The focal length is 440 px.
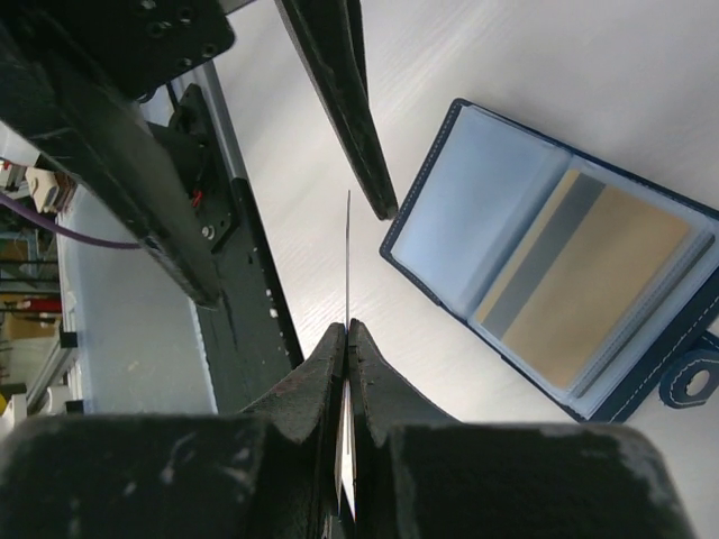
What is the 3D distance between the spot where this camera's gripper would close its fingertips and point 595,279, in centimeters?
11.4

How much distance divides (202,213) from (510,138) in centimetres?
31.9

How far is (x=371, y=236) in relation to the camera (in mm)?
295

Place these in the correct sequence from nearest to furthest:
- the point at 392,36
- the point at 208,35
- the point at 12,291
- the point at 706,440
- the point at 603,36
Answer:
the point at 208,35 < the point at 706,440 < the point at 603,36 < the point at 392,36 < the point at 12,291

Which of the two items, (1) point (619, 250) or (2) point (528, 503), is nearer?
(2) point (528, 503)

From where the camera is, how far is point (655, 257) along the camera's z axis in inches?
6.85

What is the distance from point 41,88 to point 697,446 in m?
0.236

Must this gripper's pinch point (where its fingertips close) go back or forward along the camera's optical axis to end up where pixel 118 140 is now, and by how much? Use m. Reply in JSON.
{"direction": "back", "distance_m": 0.044}

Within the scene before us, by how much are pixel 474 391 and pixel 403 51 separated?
0.217 metres

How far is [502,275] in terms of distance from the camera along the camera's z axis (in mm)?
218

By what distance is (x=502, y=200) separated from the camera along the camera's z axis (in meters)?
0.221

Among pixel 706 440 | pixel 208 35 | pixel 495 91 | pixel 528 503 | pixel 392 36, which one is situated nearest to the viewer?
pixel 528 503

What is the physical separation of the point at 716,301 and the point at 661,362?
3.0cm

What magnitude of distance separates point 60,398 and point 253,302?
0.585 m

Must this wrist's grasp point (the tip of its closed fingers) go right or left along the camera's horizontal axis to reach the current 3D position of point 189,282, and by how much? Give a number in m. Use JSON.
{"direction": "left", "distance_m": 0.040}

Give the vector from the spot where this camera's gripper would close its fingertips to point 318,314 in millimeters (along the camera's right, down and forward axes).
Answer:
(-27, 11, 178)

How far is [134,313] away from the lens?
56.6 centimetres

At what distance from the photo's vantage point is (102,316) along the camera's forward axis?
653mm

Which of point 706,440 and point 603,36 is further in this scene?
point 603,36

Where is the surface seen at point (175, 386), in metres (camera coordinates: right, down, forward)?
(-0.198, 0.122, 0.471)

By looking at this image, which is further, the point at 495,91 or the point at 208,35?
the point at 495,91

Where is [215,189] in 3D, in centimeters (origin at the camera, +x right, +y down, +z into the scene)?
(-14.1, -8.2, 42.8)

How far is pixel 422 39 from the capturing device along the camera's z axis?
0.903ft

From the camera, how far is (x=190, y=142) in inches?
17.23

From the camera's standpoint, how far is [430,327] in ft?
0.846

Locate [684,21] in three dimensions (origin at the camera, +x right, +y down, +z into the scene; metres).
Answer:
(0.135, -0.104, 0.181)

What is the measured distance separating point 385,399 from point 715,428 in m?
0.157
